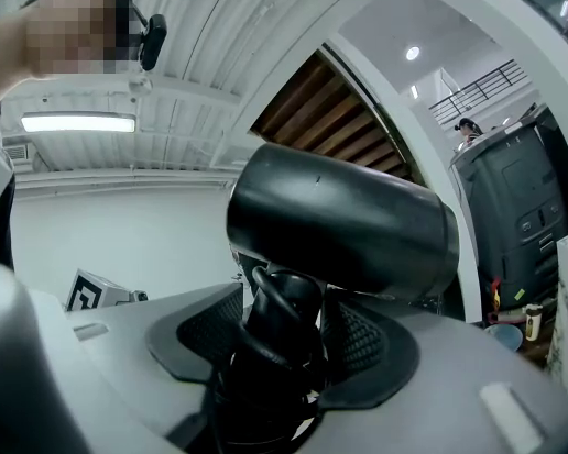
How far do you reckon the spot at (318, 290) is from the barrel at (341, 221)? 41 mm
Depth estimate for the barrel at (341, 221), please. 66 mm
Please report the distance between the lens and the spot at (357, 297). 78 mm
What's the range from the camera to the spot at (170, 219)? 2205 mm
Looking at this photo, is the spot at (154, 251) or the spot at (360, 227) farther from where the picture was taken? the spot at (154, 251)
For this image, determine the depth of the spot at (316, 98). 1555 mm
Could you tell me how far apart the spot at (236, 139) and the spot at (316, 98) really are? 1121 mm
